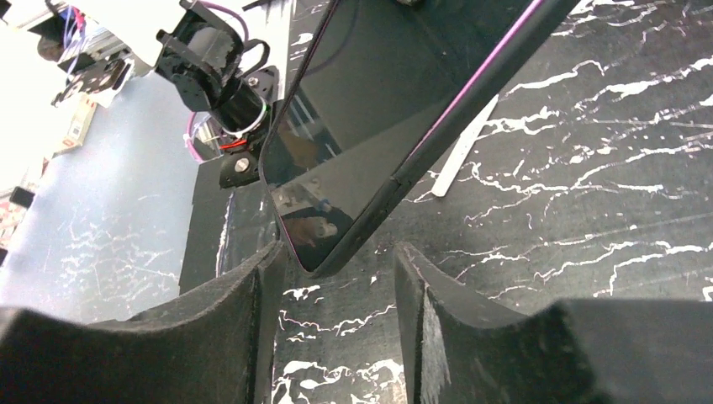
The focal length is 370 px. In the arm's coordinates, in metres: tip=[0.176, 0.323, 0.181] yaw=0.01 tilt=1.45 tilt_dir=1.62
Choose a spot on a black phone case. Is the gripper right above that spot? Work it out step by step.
Black phone case: at (546, 18)
Spot straight below the gripper: (337, 248)
Offset right in the image ≈ 0.080 m
Offset up in the image ≈ 0.012 m
Image right, in the arm's axes = (cos(yaw), sin(yaw)) = (cos(0.01), sin(0.01)) = (1.000, 0.010)
Image up, in the arm's axes = (-sin(yaw), cos(yaw)) = (-0.010, 1.000)
Move = offset right * image right + offset up * image up = 0.080 * (1.000, 0.010) + 0.012 * (-0.010, 1.000) = (0.080, 0.013) m
Goal = tip + move = (0.176, 0.323) + (0.080, 0.013) = (0.256, 0.336) m
Length of the move = sqrt(0.080^2 + 0.013^2) = 0.081 m
Lined up (within 0.02 m)? 0.081 >= 0.02, so no
